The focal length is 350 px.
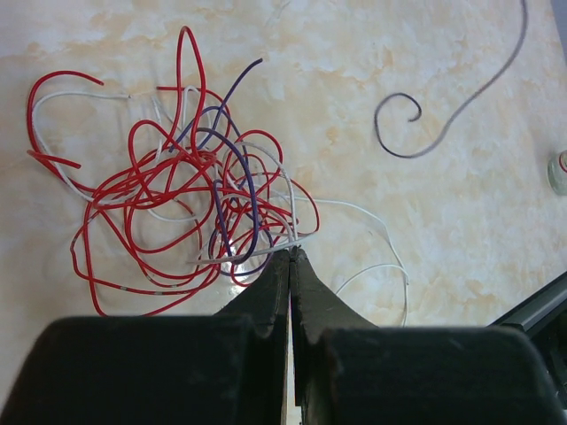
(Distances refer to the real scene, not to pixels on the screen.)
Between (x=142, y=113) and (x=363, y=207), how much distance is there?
0.573 feet

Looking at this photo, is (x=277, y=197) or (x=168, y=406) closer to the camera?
(x=168, y=406)

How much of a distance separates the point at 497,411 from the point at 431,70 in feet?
1.275

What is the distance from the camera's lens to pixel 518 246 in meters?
0.397

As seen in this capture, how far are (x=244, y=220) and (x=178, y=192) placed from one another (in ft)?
0.144

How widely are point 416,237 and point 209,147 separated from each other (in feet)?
0.650

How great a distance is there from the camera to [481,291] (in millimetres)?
348

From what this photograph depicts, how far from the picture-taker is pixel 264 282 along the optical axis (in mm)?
103

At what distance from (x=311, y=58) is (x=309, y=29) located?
25 millimetres

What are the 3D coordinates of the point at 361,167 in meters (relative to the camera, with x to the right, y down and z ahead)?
(0.061, -0.037, 0.285)

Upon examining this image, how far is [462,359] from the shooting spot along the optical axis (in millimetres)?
31

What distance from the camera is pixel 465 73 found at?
1.274 feet

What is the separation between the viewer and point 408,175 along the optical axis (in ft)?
1.030

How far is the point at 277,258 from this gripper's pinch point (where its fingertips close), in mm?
20

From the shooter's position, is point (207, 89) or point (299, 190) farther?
point (299, 190)

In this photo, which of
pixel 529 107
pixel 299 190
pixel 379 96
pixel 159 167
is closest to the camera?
pixel 159 167

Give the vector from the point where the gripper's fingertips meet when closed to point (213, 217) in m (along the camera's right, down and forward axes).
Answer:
(-0.047, -0.016, 0.065)

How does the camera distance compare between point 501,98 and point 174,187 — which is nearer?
point 174,187

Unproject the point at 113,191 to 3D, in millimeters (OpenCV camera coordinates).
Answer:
(-95, -12, 187)

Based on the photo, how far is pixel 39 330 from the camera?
0.534 ft

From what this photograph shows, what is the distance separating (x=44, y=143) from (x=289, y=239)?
0.474 feet

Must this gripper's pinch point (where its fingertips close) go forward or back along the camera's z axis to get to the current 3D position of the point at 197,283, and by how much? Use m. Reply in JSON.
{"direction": "forward", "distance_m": 0.055}

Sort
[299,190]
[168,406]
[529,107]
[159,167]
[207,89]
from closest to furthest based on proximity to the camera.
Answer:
[168,406] → [159,167] → [207,89] → [299,190] → [529,107]

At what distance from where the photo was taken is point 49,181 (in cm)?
17.3

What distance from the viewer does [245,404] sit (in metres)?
0.041

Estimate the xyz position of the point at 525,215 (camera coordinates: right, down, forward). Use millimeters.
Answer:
(288, 3, 415)

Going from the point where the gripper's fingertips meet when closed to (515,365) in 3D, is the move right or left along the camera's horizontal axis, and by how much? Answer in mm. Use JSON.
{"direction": "right", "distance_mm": 19}
